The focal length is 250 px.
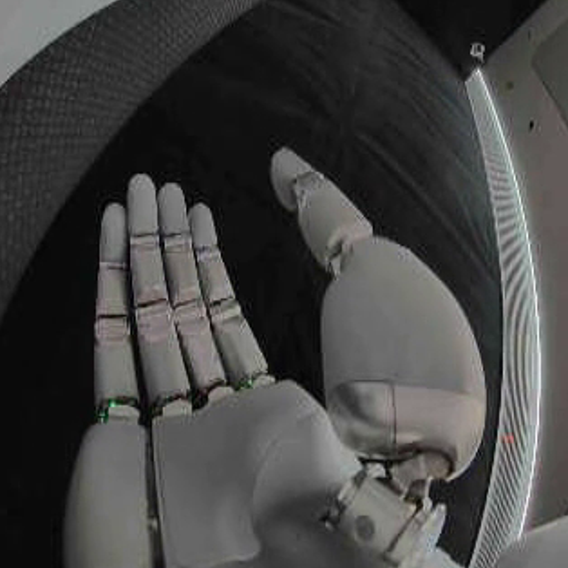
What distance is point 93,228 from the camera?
0.203 m

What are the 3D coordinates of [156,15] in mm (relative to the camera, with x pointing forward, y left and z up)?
(160, 129, 213)

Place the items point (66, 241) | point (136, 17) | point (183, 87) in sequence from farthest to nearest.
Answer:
1. point (183, 87)
2. point (66, 241)
3. point (136, 17)

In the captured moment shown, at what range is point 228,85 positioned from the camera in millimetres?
305

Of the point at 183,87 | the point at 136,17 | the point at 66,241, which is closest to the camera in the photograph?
the point at 136,17

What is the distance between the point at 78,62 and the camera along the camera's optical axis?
4.44 inches

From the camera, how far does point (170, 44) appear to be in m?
0.216

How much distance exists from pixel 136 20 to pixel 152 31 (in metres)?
0.035

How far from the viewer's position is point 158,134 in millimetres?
253

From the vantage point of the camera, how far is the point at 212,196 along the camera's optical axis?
27.5 cm

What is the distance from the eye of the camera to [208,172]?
10.88 inches

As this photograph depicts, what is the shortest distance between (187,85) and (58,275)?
0.851 ft

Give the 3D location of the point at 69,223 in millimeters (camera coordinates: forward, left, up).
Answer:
(191, 225, 43)

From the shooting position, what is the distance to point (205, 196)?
0.901 feet

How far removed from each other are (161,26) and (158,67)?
51 mm

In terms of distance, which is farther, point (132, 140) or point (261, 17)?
point (261, 17)

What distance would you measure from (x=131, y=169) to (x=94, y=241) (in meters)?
0.080

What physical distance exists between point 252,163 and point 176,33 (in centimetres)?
17.2

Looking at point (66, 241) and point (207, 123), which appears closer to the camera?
point (66, 241)

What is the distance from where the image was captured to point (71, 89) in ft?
0.401

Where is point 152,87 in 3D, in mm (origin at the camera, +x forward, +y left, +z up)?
(241, 171, 199)

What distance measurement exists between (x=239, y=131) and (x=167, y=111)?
102 millimetres
